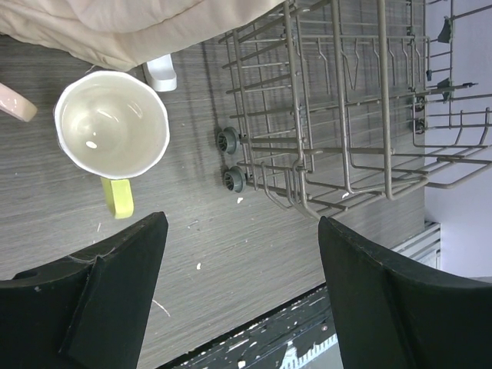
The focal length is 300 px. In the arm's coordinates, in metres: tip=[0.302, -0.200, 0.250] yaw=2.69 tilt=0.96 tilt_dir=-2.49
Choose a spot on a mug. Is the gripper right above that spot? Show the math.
Mug: at (111, 123)
Spot straight below the gripper: (132, 187)
Offset right in the image ≈ -0.024 m
Offset up in the image ≈ 0.070 m
Image right, in the arm's axes = (cos(yaw), sin(yaw)) = (cos(2.69), sin(2.69)) = (-0.900, 0.436)
Image up, in the arm's axes = (-sin(yaw), cos(yaw)) = (-0.436, -0.900)
Move = offset right * image right + offset up * image up = -0.024 * (-0.900, 0.436) + 0.070 * (-0.436, -0.900) = (-0.009, -0.073) m
Target = tip + move = (0.302, -0.200) + (-0.009, -0.073) = (0.293, -0.273) m
Distance to move = sqrt((-0.009)^2 + (-0.073)^2) = 0.074 m
Lined up (within 0.02 m)? 0.074 >= 0.02, so no
